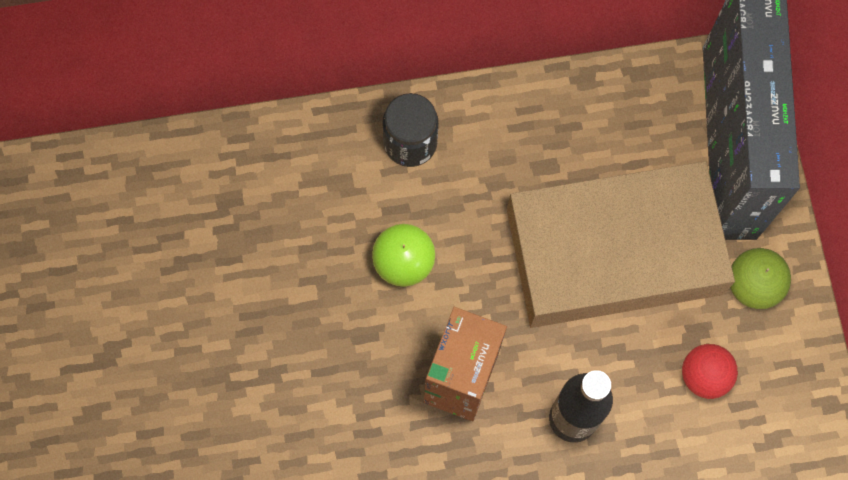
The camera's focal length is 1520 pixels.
- Is the ball at <709, 371> more distant from the camera than 10 ft?
- no
- which one closer to camera, the point at <553, 313> or the point at <801, 129>? Tell me briefly.
- The point at <553, 313>.
- Give me the depth of the box at <463, 363>. Tell me briefly.
- Looks like 5.6 ft.
- I want to know how far the point at <745, 225> is from the camera. Tell me briefly.
- Depth: 6.1 ft.
